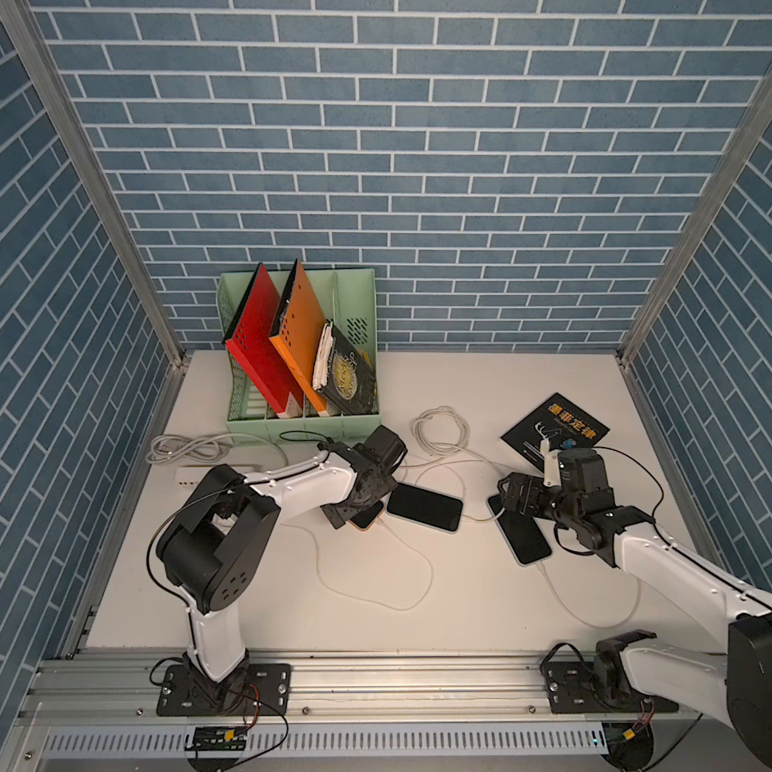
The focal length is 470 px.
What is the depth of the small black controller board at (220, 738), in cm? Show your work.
Edge pixels: (193, 738), (246, 738)
Actual span ≈ 8.2 cm
Span in the image = 246 − 193 = 53 px
Distance from the camera = focal length × actual span ÷ span in the image = 470 × 8.2 ÷ 53 = 72.7 cm
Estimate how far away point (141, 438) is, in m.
1.115
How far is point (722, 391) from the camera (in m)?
0.935
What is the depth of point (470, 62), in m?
0.767
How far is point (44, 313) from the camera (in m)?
0.783
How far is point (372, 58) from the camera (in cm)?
76.3
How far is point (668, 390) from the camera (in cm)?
111.4
